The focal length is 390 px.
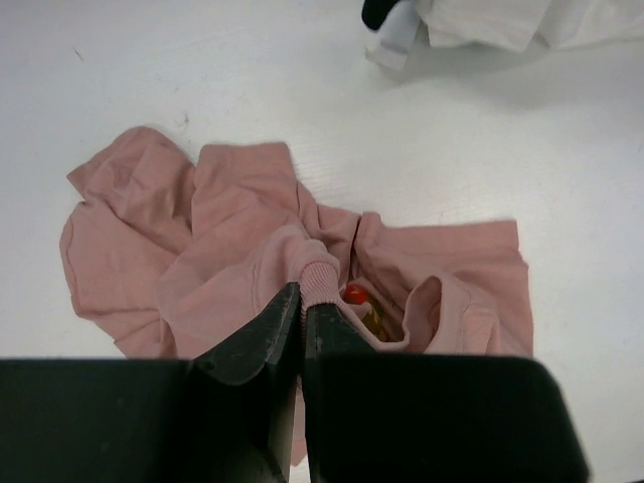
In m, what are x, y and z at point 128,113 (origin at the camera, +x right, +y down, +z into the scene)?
(-0.188, -0.134, 0.388)

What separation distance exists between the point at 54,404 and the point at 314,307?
84mm

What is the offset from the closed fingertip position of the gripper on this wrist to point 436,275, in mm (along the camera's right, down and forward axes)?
(100, 5, 165)

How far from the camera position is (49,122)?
389mm

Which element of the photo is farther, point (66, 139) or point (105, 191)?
point (66, 139)

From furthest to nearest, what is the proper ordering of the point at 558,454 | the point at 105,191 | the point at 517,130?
the point at 517,130 → the point at 105,191 → the point at 558,454

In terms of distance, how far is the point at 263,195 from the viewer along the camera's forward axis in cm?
35.0

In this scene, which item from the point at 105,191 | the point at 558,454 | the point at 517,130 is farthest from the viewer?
the point at 517,130

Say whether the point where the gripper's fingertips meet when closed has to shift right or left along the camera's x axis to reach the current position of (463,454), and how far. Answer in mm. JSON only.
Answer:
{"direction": "right", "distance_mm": 17}

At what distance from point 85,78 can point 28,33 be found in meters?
0.079

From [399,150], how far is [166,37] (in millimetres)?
263

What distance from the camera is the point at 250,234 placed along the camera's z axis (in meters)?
0.326

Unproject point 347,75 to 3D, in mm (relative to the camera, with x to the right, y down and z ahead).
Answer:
(30, -170, 387)

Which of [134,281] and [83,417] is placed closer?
[83,417]

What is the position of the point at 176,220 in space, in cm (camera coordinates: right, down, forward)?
(-12.7, -2.4, 35.2)

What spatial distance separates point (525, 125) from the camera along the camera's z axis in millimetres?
377

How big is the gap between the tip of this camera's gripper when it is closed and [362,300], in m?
0.185

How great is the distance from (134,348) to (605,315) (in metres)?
0.432

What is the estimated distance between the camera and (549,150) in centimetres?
37.4

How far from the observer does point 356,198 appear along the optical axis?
1.225 ft

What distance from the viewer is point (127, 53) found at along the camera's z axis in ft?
1.295

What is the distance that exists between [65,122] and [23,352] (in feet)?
0.743

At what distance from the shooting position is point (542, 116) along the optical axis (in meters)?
0.378

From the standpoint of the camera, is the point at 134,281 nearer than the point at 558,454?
No

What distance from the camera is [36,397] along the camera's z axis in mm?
32

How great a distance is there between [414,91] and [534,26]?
121 mm

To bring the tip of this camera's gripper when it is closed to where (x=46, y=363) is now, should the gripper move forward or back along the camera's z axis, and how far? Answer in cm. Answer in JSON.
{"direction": "back", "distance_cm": 11.5}
